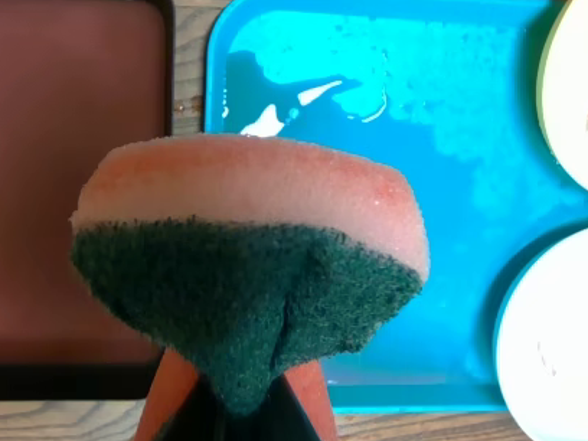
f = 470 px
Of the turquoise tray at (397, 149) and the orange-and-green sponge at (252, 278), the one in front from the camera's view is the orange-and-green sponge.
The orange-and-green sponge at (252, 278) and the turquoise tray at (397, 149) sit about 11.7 in from each other.
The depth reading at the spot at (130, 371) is 13.2 in.
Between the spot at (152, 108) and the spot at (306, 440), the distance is 11.1 in.
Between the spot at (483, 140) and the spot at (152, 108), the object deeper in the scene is the spot at (483, 140).
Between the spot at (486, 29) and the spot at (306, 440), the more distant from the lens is the spot at (486, 29).
